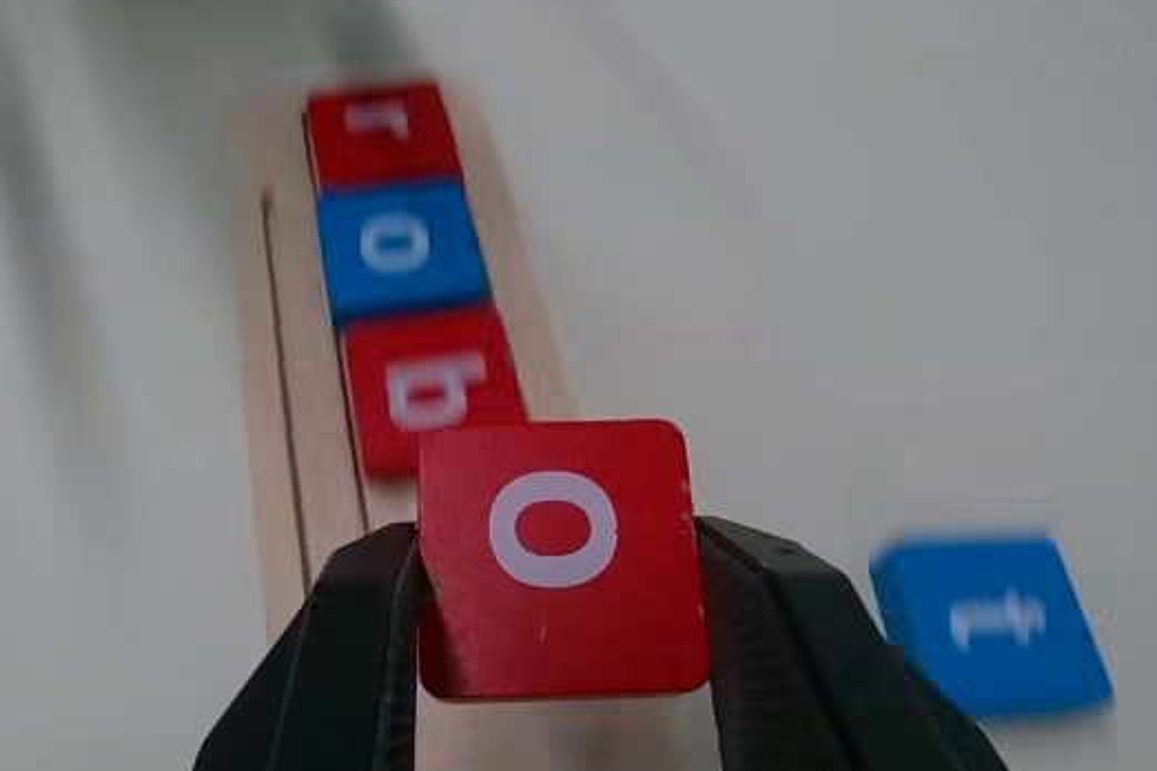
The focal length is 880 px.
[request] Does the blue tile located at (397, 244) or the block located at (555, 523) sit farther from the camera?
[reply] That's the blue tile.
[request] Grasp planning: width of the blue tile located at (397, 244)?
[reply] Somewhere near 3.1 cm.
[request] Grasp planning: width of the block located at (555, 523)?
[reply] My estimate is 2.9 cm.
